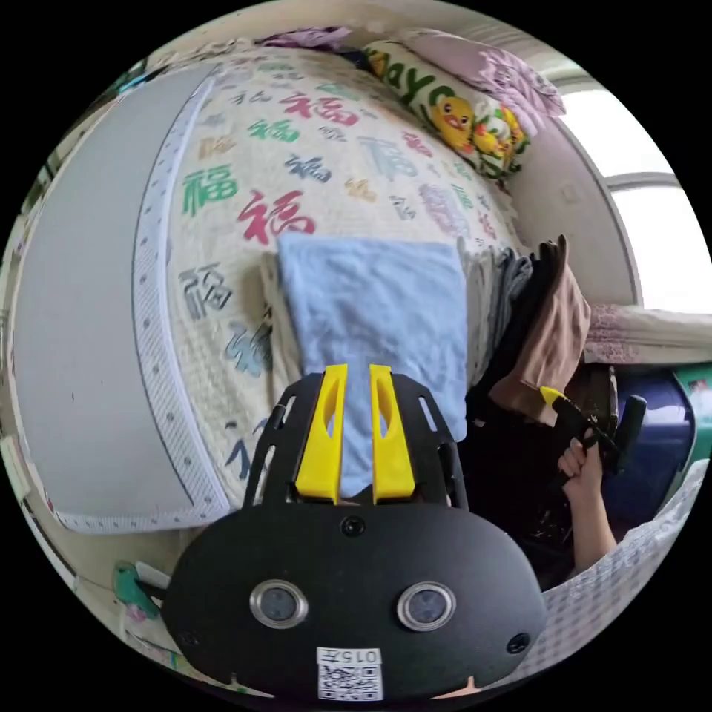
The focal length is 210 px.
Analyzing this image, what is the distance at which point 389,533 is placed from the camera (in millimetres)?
44

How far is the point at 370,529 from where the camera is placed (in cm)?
4.5

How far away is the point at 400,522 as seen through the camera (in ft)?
0.15
